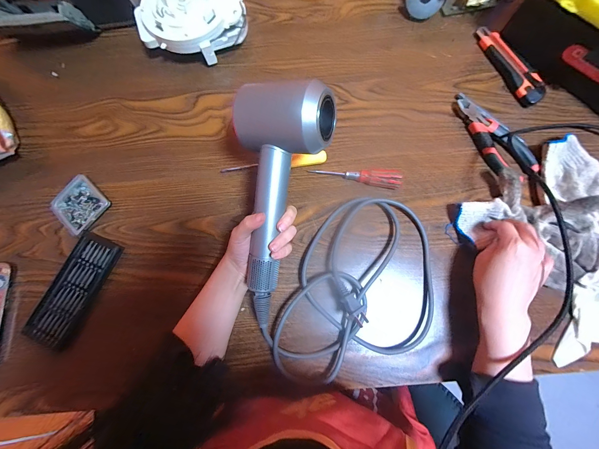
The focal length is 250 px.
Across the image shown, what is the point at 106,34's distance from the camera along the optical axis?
44.2 cm

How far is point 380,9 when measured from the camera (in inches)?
18.31

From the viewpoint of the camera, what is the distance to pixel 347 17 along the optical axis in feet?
1.51

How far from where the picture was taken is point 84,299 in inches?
14.44

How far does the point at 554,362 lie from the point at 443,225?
8.79 inches

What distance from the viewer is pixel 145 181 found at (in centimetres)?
40.9

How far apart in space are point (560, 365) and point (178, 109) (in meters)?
0.67

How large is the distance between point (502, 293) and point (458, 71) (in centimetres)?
36.4

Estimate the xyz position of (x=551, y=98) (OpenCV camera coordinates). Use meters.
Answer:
(0.418, -0.209, 0.423)

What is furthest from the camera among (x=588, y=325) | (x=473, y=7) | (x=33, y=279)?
(x=473, y=7)

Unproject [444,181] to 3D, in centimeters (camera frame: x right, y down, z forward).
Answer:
(22.5, -6.7, 39.6)

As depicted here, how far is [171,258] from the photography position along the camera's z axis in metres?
0.39

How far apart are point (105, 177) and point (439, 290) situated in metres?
0.54

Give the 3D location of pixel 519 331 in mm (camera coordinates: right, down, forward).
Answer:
(250, 122, 289)

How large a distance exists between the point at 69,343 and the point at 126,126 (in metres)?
0.34

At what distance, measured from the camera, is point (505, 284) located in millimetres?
302

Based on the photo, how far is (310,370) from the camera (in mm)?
344

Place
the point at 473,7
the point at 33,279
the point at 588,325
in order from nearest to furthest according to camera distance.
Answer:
the point at 588,325
the point at 33,279
the point at 473,7

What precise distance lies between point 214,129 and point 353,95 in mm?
239

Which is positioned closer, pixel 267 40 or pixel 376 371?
pixel 376 371

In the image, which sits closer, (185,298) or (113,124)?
(185,298)

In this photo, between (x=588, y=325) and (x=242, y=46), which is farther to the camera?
(x=242, y=46)

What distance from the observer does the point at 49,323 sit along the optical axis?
0.35m
